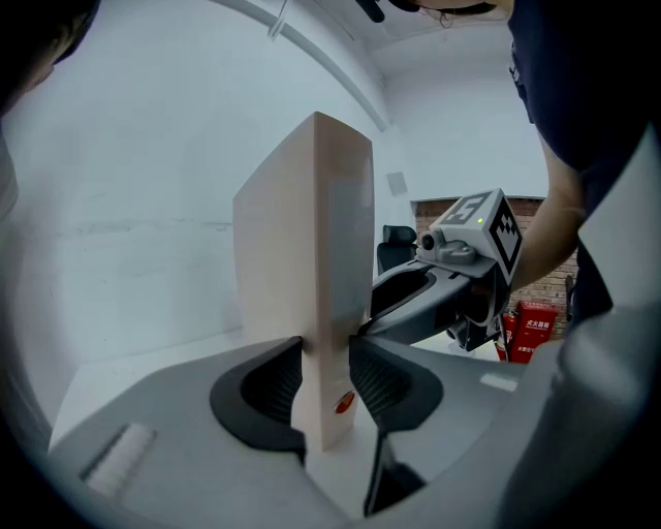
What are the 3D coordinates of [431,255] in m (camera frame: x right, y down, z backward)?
(0.112, -0.006, -0.151)

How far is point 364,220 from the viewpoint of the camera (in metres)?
0.102

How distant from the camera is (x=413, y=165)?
4.184 ft

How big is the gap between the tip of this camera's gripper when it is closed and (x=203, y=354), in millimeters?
376

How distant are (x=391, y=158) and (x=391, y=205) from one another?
460 millimetres

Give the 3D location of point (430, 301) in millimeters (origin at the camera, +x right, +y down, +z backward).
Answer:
(74, 29, -100)

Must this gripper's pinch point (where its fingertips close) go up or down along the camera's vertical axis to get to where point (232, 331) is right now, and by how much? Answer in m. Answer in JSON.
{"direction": "down", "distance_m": 0.147}

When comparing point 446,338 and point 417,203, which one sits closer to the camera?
point 446,338

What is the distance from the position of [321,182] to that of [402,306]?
0.104m

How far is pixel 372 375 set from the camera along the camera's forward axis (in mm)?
76

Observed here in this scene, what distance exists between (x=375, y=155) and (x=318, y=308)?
1.389m

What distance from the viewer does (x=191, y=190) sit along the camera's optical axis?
0.926 feet

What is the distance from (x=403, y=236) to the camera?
122.7cm

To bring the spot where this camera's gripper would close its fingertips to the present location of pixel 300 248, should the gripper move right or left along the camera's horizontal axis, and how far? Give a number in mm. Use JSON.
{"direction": "left", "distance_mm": 26}

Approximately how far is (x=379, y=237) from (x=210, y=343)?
3.739 feet

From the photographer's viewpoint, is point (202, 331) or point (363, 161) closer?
point (363, 161)

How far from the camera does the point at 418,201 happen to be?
1.362 m

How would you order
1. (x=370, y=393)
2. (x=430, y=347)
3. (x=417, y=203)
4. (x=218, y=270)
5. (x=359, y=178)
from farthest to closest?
(x=417, y=203), (x=218, y=270), (x=430, y=347), (x=359, y=178), (x=370, y=393)

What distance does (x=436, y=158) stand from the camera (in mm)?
1142

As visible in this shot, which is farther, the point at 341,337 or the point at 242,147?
the point at 242,147

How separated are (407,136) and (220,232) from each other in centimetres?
186.3

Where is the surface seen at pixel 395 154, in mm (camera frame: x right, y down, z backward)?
(649, -1041, -1275)

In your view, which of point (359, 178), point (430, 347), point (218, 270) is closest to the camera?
point (359, 178)

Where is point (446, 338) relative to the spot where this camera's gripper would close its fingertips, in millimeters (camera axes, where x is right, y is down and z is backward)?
(299, 148, -213)

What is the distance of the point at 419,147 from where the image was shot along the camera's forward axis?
3.954 ft

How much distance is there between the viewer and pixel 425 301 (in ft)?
0.335

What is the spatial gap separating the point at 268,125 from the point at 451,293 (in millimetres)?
647
